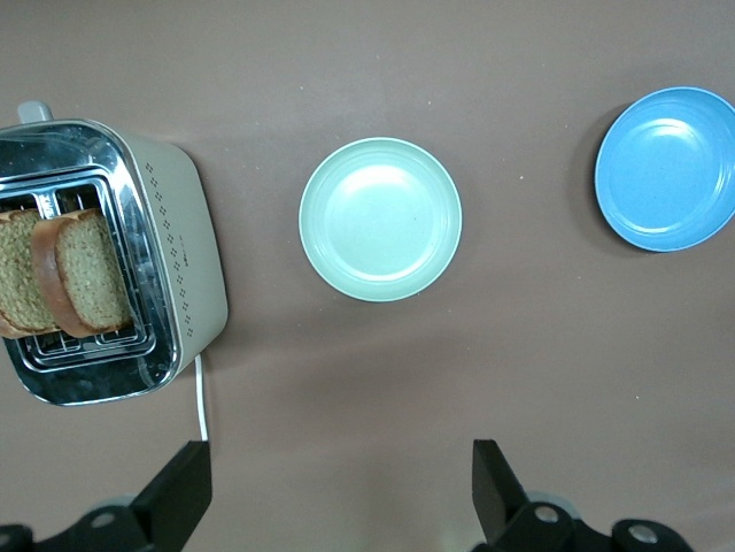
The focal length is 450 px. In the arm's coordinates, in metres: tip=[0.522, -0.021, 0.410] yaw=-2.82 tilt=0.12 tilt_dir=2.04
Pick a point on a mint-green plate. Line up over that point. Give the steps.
Mint-green plate: pixel (381, 209)
Going straight down, the gripper lands at: (356, 264)
Error right in the image ≈ 0.033 m
Error up in the image ≈ 0.067 m
Image right, in the arm's axes = (cos(yaw), sin(yaw)) = (cos(-2.82), sin(-2.82)) = (-0.949, -0.316)
Image up, in the arm's axes = (-sin(yaw), cos(yaw)) = (0.316, -0.949)
Move = error right × image right + error up × image up = 0.033 × (-0.949, -0.316) + 0.067 × (0.316, -0.949) = (-0.010, -0.074) m
New position = tip + move = (0.522, -0.021) + (-0.010, -0.074) = (0.512, -0.095) m
Length of the move = √((-0.010)² + (-0.074)²) = 0.075 m
Lined up already (within 0.02 m)? 0.075 ≥ 0.02, so no
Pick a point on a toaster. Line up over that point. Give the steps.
Toaster: pixel (67, 166)
Going straight down, the gripper lands at: (356, 264)
Error right in the image ≈ -0.233 m
Error up in the image ≈ 0.119 m
Image right, in the arm's axes = (cos(yaw), sin(yaw)) = (cos(-2.82), sin(-2.82)) = (-0.949, -0.316)
Image up, in the arm's axes = (-sin(yaw), cos(yaw)) = (0.316, -0.949)
Move = error right × image right + error up × image up = -0.233 × (-0.949, -0.316) + 0.119 × (0.316, -0.949) = (0.259, -0.039) m
New position = tip + move = (0.522, -0.021) + (0.259, -0.039) = (0.781, -0.060) m
Length of the move = √(0.259² + (-0.039)²) = 0.262 m
Lined up already (within 0.02 m)? 0.262 ≥ 0.02, so no
